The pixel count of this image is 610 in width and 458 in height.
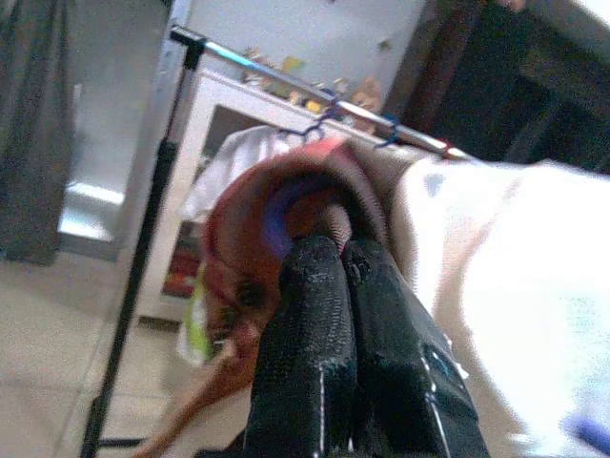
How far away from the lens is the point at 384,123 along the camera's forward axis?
0.750 metres

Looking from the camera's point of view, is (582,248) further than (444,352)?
Yes

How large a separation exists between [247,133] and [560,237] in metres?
0.699

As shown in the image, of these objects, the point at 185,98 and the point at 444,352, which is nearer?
the point at 444,352

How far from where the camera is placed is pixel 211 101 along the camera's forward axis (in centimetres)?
103.3

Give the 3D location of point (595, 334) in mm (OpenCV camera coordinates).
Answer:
(76, 28, 102)

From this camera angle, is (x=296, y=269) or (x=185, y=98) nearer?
(x=296, y=269)

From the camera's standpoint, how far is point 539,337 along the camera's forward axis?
3.92 inches

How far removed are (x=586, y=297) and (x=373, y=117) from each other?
68.1 centimetres

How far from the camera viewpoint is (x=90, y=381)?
3.242ft

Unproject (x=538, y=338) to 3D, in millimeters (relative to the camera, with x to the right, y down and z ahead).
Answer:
(59, 28, 99)

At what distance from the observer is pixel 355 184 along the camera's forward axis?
98 mm

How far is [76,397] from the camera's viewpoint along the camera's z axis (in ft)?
3.082

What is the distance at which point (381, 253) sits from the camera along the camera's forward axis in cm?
8.6

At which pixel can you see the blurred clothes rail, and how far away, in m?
(314, 90), 0.683 m

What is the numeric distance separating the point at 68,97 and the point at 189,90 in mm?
722

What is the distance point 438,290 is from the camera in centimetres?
10.3

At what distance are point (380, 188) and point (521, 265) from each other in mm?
44
